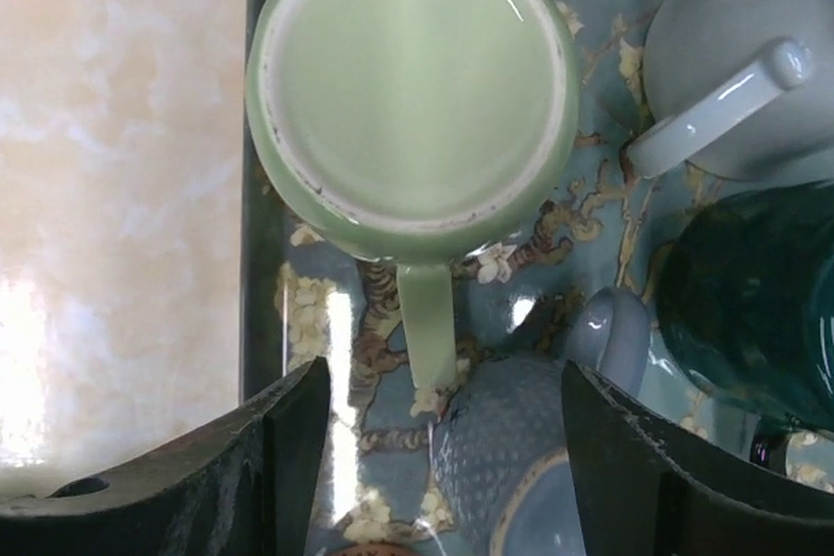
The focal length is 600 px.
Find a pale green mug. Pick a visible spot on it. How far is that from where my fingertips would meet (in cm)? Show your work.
Where the fingertips would meet: at (445, 374), depth ~ 14.9 cm
Pale green mug: at (408, 89), depth ~ 14.1 cm
Ahead = object depth - fingertip depth = 14.1 - 14.9 = -0.8 cm
Right of the fingertips ~ -0.9 cm
Down from the fingertips ~ -6.9 cm
Distance = sqrt(ahead**2 + right**2 + down**2) = sqrt((-0.8)**2 + (-0.9)**2 + (-6.9)**2) = 7.0 cm
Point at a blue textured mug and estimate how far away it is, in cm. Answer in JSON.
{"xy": [510, 455], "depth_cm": 16.1}
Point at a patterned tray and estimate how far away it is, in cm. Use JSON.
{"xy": [332, 302], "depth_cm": 22.5}
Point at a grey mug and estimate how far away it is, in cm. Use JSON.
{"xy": [757, 41], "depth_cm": 17.3}
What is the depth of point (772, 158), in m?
0.214
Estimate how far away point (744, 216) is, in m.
0.204
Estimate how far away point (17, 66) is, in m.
0.214
